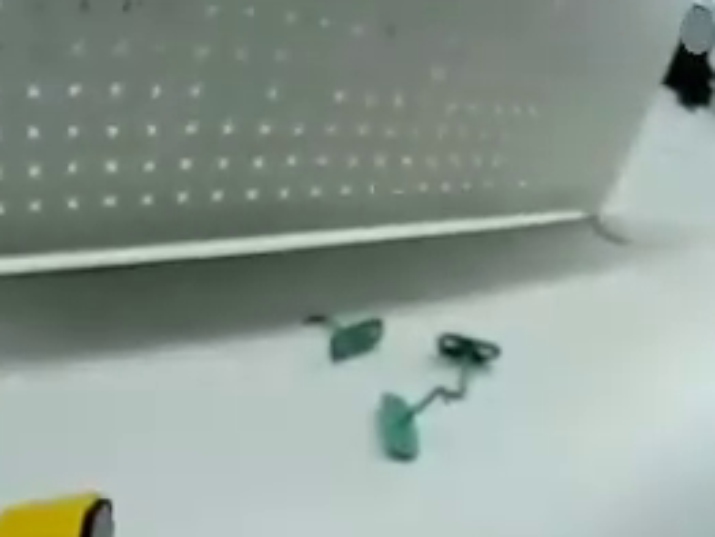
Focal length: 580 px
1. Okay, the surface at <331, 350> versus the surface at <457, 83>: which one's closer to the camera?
The surface at <331, 350>
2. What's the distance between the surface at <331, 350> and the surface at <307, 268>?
Around 9.7 centimetres
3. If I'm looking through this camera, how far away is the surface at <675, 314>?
Around 51.4 centimetres
